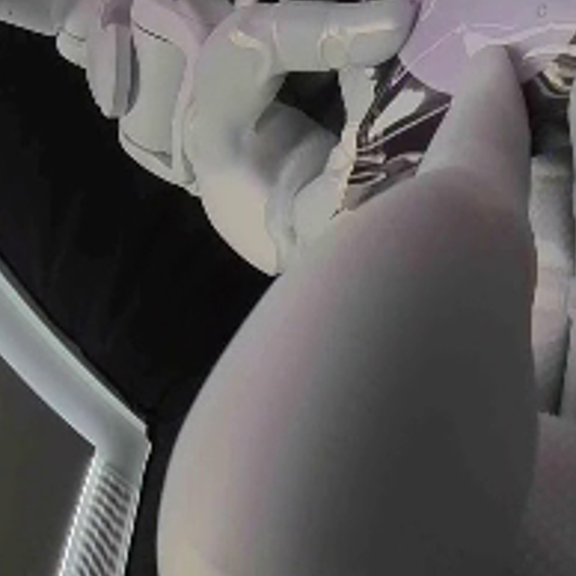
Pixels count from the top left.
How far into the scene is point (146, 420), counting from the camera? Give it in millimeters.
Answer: Estimated at 1779 millimeters.
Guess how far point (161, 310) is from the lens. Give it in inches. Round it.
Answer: The depth is 59 inches.
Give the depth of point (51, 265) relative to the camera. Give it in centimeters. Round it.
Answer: Looks like 144 centimeters.
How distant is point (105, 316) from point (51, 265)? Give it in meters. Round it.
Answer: Approximately 0.25 meters.
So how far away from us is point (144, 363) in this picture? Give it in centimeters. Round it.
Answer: Somewhere near 164 centimeters.
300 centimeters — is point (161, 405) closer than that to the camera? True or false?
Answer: True.
